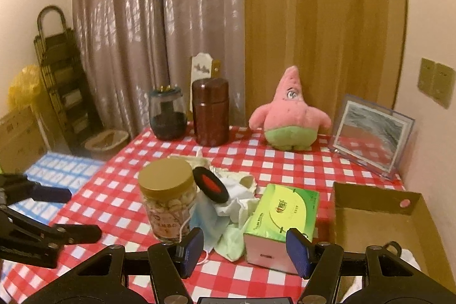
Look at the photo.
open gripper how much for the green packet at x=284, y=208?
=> 3.7 inches
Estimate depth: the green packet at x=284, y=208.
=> 14.5 inches
